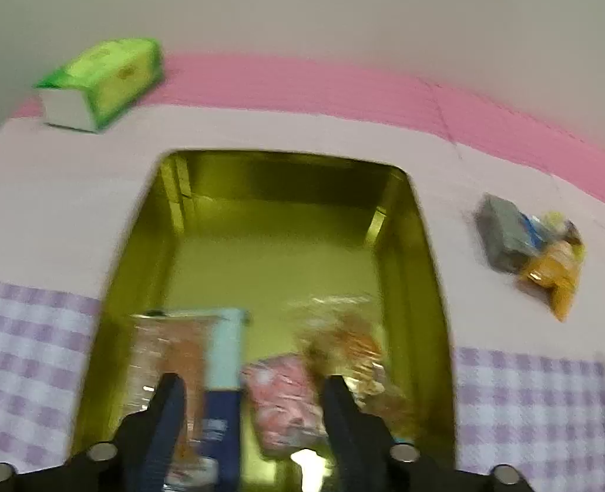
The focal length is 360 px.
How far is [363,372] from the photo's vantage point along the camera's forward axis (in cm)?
18.1

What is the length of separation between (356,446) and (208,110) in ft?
1.202

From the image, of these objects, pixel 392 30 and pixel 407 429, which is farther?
pixel 392 30

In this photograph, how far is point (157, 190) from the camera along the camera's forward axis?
22.9 centimetres

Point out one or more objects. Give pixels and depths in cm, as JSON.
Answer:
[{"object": "pink wrapped snack", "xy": [282, 408], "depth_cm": 16.2}, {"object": "green tissue pack", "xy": [100, 82], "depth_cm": 30.6}, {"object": "gold tin", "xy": [438, 302], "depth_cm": 18.5}, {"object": "orange cracker pack", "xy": [171, 355], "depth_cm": 16.4}, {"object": "blue-and-white packet", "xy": [224, 390], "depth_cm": 17.1}]

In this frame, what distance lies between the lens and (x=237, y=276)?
0.773ft

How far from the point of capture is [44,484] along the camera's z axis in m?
0.053

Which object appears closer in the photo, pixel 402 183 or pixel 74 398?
pixel 74 398

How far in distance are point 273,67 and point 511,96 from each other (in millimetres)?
354

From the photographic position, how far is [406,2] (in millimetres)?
380

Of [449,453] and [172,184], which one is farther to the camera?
[172,184]

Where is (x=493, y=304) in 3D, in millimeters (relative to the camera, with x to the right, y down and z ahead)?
(147, 40, 248)

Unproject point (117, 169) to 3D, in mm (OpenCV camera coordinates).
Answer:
(-166, -74, 296)

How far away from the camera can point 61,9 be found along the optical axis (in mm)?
371

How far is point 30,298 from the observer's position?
204 mm

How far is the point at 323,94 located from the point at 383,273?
251mm

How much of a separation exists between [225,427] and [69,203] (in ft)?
0.766

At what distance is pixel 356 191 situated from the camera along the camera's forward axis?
0.889 feet
